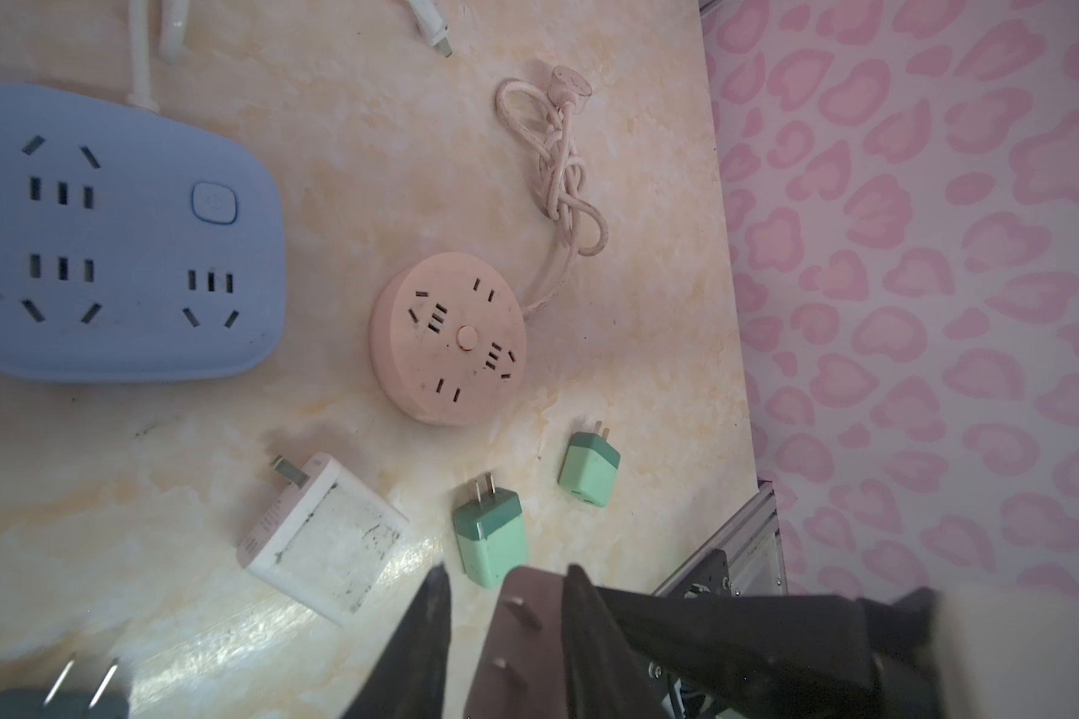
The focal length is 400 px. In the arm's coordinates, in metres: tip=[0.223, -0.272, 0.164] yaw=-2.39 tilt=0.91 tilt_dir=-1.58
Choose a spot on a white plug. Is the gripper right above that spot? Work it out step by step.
White plug: at (433, 26)
Going straight down, the gripper lands at: (329, 504)
Gap right in the image ≈ 0.049 m
Gap up in the image ≈ 0.269 m
Image right, in the arm's axes = (cos(yaw), sin(yaw)) = (cos(-2.39), sin(-2.39)) = (-0.731, -0.683)
Image up, in the arm's axes = (-sin(yaw), cos(yaw)) = (0.683, -0.731)
Move = gap right × image right + gap up × image up = 0.049 × (-0.731, -0.683) + 0.269 × (0.683, -0.731) = (0.148, -0.230) m
Target = tip + move = (0.223, -0.272) + (0.148, -0.230) = (0.371, -0.502) m
Length of the move = √(0.148² + (-0.230)²) = 0.274 m
Lined up (within 0.02 m)? 0.274 ≥ 0.02, so no
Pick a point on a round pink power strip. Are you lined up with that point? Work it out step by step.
Round pink power strip: at (449, 333)
Going straight down, the gripper lands at: (329, 504)
Gap right in the image ≈ 0.063 m
Gap up in the image ≈ 0.083 m
Image right, in the arm's axes = (cos(yaw), sin(yaw)) = (cos(-2.39), sin(-2.39)) = (-0.731, -0.683)
Image up, in the arm's axes = (-sin(yaw), cos(yaw)) = (0.683, -0.731)
Move = gap right × image right + gap up × image up = 0.063 × (-0.731, -0.683) + 0.083 × (0.683, -0.731) = (0.011, -0.104) m
Target = tip + move = (0.223, -0.272) + (0.011, -0.104) = (0.234, -0.376) m
Length of the move = √(0.011² + (-0.104)²) = 0.105 m
Lined up (within 0.02 m)? 0.105 ≥ 0.02, so no
